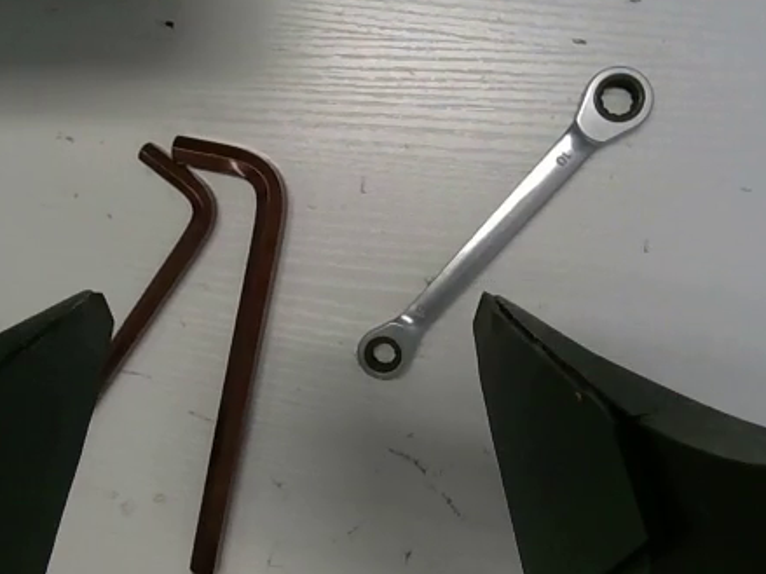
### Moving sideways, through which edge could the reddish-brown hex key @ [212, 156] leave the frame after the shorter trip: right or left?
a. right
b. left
b. left

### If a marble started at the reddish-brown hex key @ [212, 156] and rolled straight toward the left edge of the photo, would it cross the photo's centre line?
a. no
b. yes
a. no

